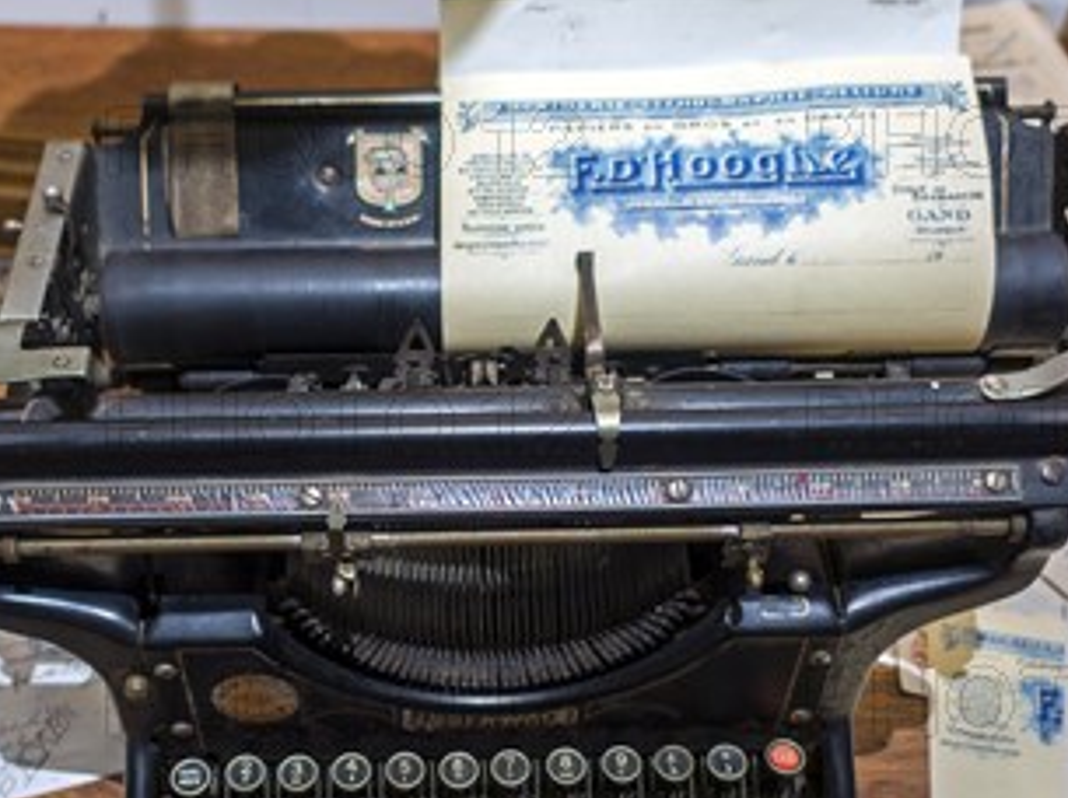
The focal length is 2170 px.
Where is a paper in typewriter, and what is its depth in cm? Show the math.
Pixel: (716, 173)
Edge pixels: (442, 152), (989, 187)
Apparent size = √((989 − 442)² + (187 − 152)²) = 548 px
Actual size ≈ 15.7 cm
Distance from the camera = focal length × actual size / apparent size = 2170 × 15.7 / 548 = 62.2 cm
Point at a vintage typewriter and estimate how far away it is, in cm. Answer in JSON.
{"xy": [484, 589], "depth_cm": 62.6}
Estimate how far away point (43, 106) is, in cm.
86.7
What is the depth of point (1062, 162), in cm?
64.1
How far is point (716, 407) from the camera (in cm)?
56.6
